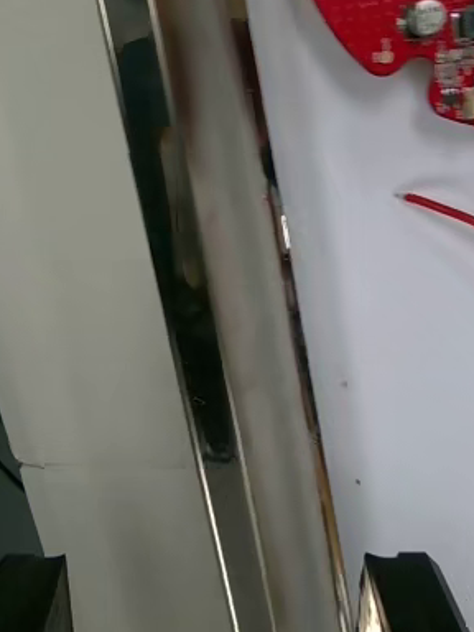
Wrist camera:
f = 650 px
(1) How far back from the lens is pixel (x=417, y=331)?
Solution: Estimated at 0.152 m.
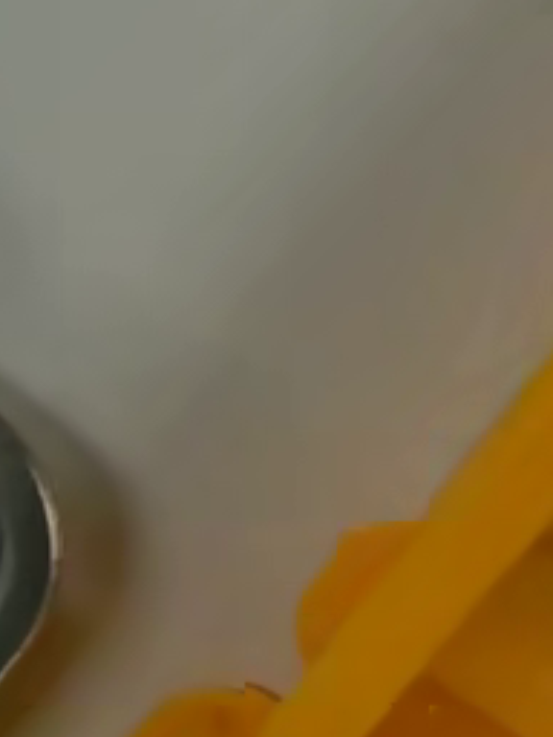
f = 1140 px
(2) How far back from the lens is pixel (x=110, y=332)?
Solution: Estimated at 0.259 m.
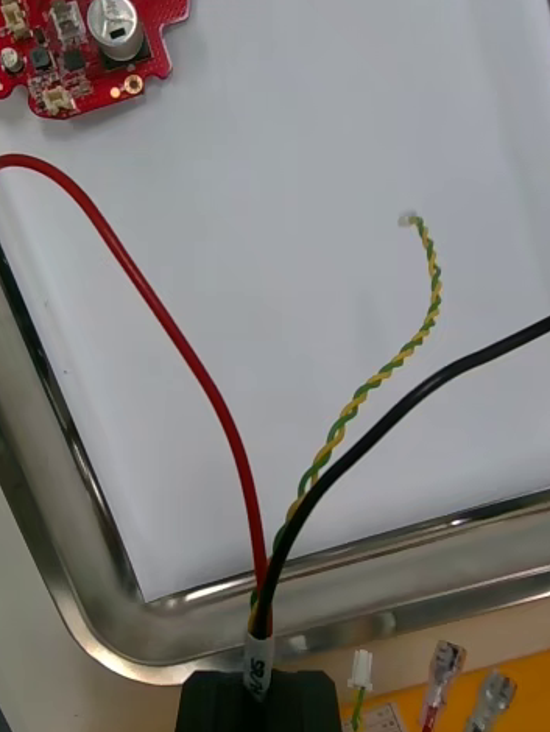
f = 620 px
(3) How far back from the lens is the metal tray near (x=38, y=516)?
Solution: Estimated at 0.221 m.
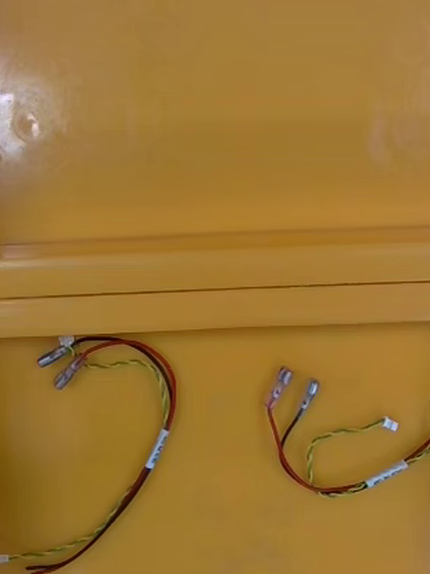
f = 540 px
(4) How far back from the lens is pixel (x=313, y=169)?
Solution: Estimated at 0.266 m.
